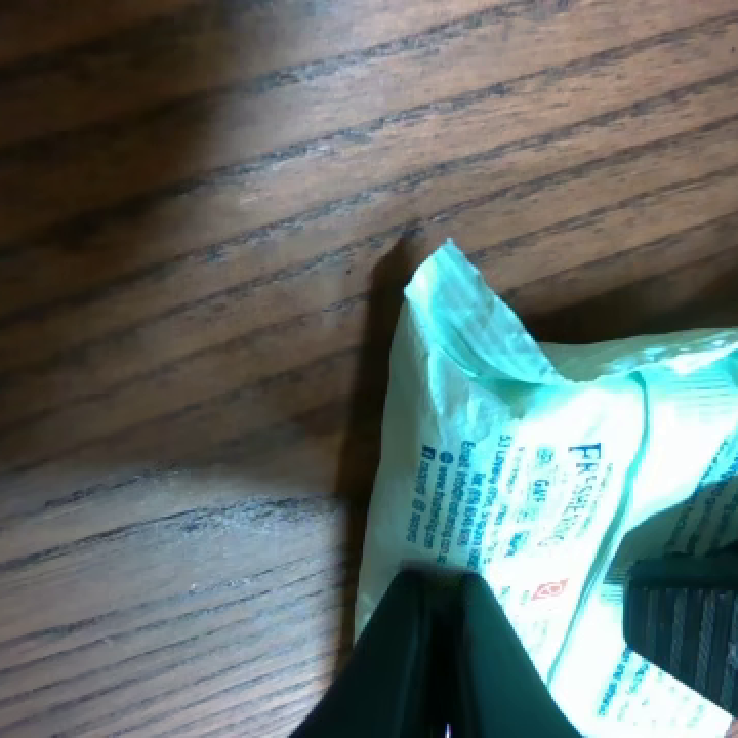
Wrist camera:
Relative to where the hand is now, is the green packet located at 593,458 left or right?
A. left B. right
B
